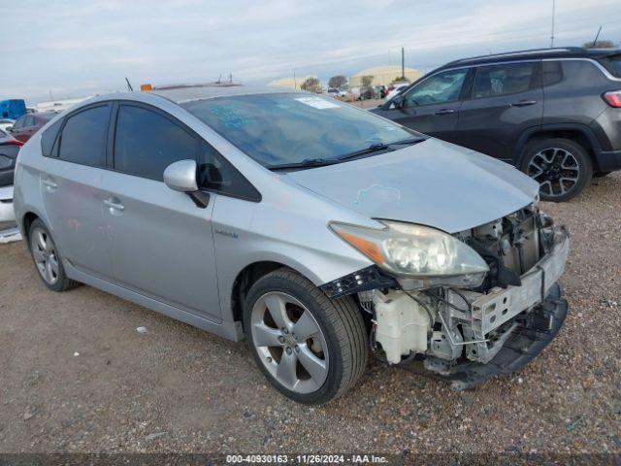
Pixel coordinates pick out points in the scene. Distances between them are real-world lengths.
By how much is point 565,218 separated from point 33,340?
5.15 meters

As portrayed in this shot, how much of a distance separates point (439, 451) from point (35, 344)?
300 centimetres

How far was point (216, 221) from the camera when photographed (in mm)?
2912

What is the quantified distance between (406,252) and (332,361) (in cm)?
67

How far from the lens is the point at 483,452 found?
2.49 m

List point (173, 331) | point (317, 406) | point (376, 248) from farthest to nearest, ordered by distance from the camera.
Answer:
point (173, 331)
point (317, 406)
point (376, 248)

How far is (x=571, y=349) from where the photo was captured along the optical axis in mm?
3205

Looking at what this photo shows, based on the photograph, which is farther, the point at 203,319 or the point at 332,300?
the point at 203,319

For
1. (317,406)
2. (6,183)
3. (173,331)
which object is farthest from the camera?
(6,183)

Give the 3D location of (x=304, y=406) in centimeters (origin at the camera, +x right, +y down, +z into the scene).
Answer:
(-3, 95, 291)

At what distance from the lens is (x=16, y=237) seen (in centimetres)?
596

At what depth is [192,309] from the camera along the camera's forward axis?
10.9 ft

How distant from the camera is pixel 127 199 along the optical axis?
135 inches

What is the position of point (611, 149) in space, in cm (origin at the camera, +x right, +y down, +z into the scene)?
(333, -93, 589)

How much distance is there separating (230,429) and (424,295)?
124 cm

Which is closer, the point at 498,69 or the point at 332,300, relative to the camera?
the point at 332,300

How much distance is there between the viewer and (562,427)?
260 centimetres

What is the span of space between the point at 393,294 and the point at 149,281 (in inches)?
68.2

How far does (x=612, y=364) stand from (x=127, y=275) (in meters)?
3.08

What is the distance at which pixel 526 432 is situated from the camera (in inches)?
102

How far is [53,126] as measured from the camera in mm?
4469

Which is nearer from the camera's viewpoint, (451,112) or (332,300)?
(332,300)

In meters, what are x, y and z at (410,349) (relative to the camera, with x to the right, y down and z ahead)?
(0.49, 0.57, 2.60)
